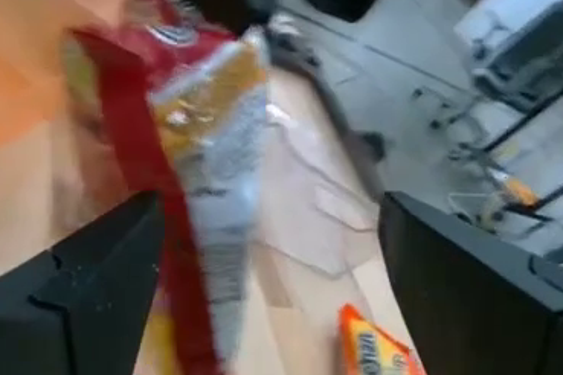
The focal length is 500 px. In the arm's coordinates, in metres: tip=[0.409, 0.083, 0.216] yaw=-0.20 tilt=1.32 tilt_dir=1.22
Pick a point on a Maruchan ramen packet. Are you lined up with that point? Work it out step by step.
Maruchan ramen packet: at (383, 368)
Where the gripper would land if lowered vertically: (217, 268)
Error right in the picture ≈ 0.248 m
Error up in the picture ≈ 0.114 m (as if seen from straight overhead; perspective puts the point's pixel below the landing spot)
Picture right, in the arm's axes = (cos(yaw), sin(yaw)) = (cos(-0.20), sin(-0.20)) = (0.980, -0.199)
Picture up, in the arm's axes = (-sin(yaw), cos(yaw)) = (0.199, 0.980)
Move = error right × picture right + error up × picture up = 0.248 × (0.980, -0.199) + 0.114 × (0.199, 0.980) = (0.266, 0.062) m
New position = tip + move = (0.409, 0.083) + (0.266, 0.062) = (0.675, 0.145) m
Length of the move = √(0.266² + 0.062²) = 0.273 m
Lined up (within 0.02 m)? 0.273 ≥ 0.02, so no
